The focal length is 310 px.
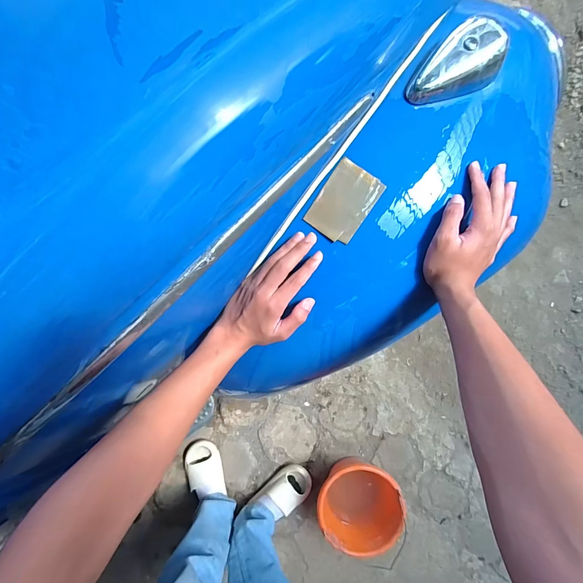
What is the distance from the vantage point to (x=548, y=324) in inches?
42.06

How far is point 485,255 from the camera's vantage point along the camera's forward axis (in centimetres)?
37.5

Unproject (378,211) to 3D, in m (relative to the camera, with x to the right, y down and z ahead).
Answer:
(0.108, -0.098, 0.382)

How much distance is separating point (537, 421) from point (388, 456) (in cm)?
92.4

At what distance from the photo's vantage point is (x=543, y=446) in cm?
20.5

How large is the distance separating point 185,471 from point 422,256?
3.359 feet

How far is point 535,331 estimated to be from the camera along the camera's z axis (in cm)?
106.1

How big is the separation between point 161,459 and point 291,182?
305mm

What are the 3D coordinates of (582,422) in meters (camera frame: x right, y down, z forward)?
(1.021, 0.458, 1.059)

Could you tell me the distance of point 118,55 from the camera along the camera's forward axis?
23.0 cm

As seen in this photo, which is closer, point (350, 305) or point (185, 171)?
point (185, 171)

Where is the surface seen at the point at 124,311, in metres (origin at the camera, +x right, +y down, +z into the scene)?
(-0.151, 0.019, 0.286)

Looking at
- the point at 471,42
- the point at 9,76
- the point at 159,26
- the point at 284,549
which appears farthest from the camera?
the point at 284,549

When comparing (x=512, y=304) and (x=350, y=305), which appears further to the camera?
(x=512, y=304)

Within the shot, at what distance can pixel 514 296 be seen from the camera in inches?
42.32

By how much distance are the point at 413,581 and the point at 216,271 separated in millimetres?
1218

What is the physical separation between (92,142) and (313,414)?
984 millimetres

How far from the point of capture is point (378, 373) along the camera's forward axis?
1.047 meters

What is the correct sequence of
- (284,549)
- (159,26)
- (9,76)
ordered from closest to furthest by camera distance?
(9,76) → (159,26) → (284,549)

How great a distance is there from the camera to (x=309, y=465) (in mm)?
1020

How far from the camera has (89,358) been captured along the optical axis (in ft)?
0.958

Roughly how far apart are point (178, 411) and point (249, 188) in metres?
0.233

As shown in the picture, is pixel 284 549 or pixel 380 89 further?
pixel 284 549
